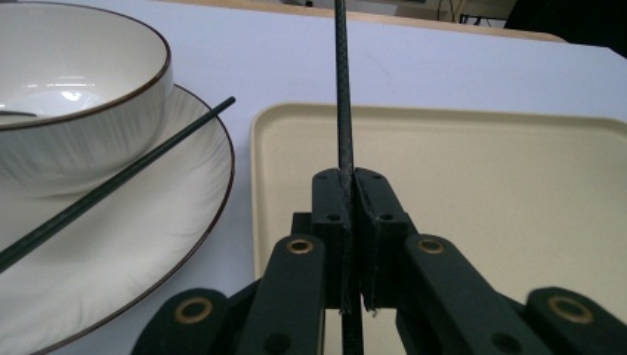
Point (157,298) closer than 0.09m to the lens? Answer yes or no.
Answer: no
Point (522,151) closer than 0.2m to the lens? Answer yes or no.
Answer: no
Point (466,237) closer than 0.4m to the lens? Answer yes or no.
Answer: yes
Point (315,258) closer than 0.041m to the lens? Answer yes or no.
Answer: no
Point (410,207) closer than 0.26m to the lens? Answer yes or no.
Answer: yes
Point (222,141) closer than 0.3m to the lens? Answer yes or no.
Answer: yes
